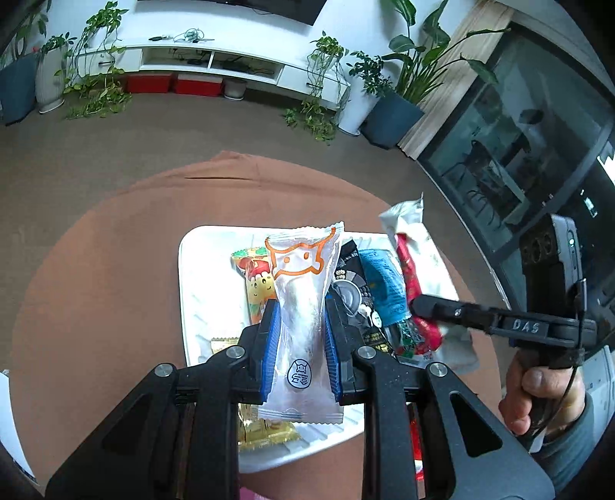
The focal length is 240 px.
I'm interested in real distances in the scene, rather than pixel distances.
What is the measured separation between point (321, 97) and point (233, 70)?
655mm

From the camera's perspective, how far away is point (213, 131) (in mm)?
1136

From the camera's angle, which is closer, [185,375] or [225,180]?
[185,375]

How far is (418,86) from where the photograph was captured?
144.2 cm

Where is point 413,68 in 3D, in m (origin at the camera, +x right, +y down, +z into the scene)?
(0.941, -1.482, 1.405)

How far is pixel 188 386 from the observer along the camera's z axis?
63mm

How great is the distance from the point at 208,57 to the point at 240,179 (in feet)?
4.949

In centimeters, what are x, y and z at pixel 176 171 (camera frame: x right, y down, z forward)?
(-16.0, -9.7, 26.8)

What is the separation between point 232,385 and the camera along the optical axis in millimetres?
65

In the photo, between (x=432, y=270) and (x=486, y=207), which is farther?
(x=486, y=207)

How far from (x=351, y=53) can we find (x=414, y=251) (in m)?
1.867

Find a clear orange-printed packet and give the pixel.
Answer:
(304, 308)

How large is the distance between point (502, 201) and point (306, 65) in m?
2.167

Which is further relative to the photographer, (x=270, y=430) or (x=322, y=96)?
(x=322, y=96)

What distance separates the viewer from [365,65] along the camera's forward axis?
137.5 centimetres

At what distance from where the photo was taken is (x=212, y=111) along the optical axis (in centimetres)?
125.0

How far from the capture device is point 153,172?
83.7 centimetres

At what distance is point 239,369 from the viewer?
73mm
